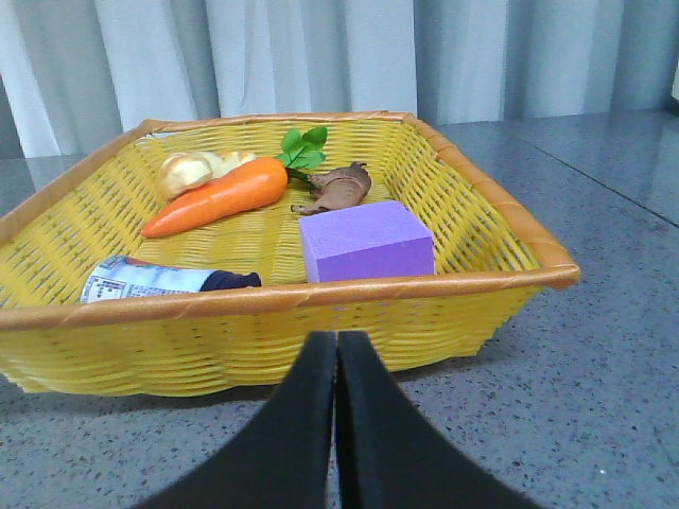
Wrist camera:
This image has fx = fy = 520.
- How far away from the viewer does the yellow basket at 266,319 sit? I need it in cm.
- 21.9 cm
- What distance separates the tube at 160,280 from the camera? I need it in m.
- 0.264 m
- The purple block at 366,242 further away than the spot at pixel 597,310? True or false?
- false
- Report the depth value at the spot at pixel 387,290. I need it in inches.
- 8.4 in
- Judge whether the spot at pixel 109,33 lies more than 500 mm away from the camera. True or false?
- true
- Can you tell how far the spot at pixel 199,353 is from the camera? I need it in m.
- 0.235 m
